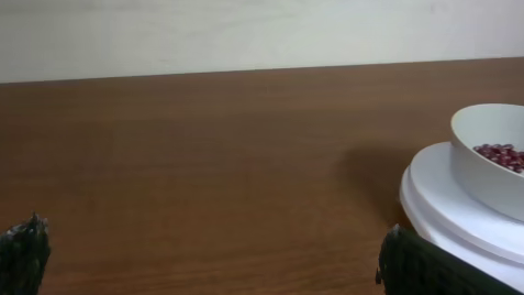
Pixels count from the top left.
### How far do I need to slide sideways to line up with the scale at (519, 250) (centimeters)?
21.0 centimeters to the right, more or less.

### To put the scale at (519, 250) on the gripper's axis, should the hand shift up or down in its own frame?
It's down in the gripper's frame.

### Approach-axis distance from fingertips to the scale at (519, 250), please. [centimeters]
Approx. 11.1 centimeters.

